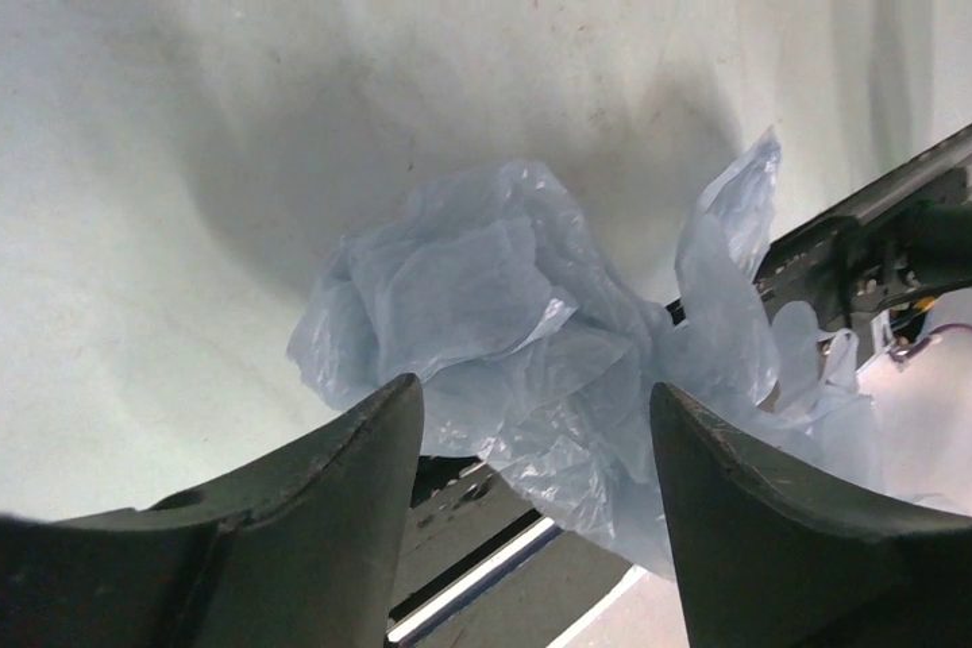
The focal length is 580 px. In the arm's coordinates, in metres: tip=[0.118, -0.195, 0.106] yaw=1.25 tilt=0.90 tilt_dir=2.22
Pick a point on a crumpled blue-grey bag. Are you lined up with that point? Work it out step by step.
Crumpled blue-grey bag: pixel (502, 311)
Where the gripper would land, going straight down: (488, 377)
Gap right in the picture ≈ 0.005 m
Gap up in the picture ≈ 0.019 m
Picture right, in the arm's axes = (cos(yaw), sin(yaw)) = (cos(1.25), sin(1.25)) = (0.315, 0.949)
Picture up, in the arm's axes = (-sin(yaw), cos(yaw)) = (-0.949, 0.315)
Move = gap right * picture right + gap up * picture up = 0.005 * (0.315, 0.949) + 0.019 * (-0.949, 0.315) = (-0.016, 0.011) m
Goal = tip + move = (0.118, -0.195) + (-0.016, 0.011) = (0.102, -0.184) m
Length of the move = sqrt((-0.016)^2 + 0.011^2) = 0.019 m
Lined up (within 0.02 m)? 0.019 < 0.02, so yes
